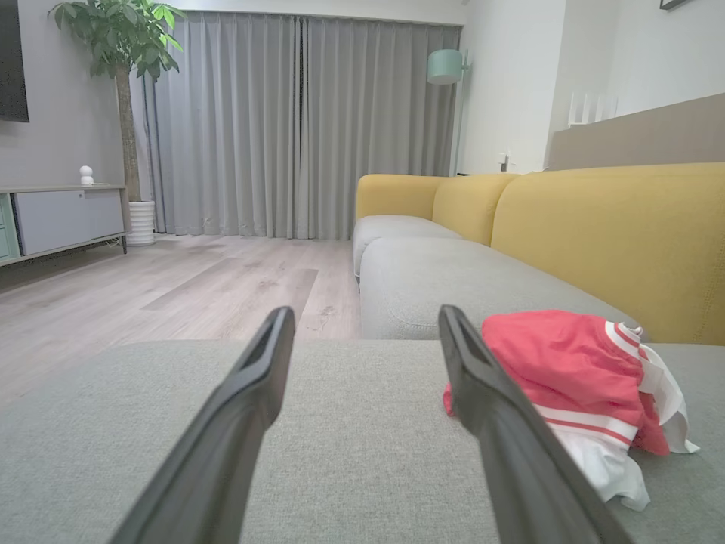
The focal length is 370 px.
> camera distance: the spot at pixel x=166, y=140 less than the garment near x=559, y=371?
Nope.
